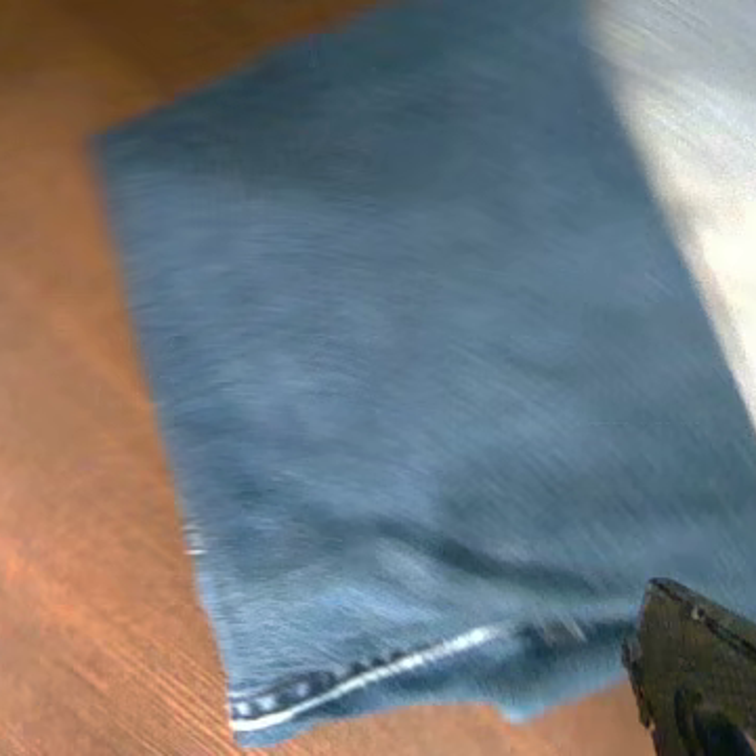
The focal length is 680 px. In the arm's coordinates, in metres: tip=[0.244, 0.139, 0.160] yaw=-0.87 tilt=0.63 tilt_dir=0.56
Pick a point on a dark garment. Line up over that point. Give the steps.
Dark garment: at (465, 450)
Spot straight below the gripper: (268, 549)
Offset right in the image ≈ 0.059 m
Offset up in the image ≈ 0.031 m
Image right, in the arm's axes = (cos(yaw), sin(yaw)) = (cos(-0.87), sin(-0.87)) = (0.645, -0.764)
Image up, in the arm's axes = (-sin(yaw), cos(yaw)) = (0.764, 0.645)
Move = offset right × image right + offset up × image up = 0.059 × (0.645, -0.764) + 0.031 × (0.764, 0.645) = (0.062, -0.025) m
Target = tip + move = (0.244, 0.139) + (0.062, -0.025) = (0.306, 0.114) m
Distance to move = √(0.062² + (-0.025)²) = 0.067 m
Lined up already (within 0.02 m)? 0.067 ≥ 0.02, so no
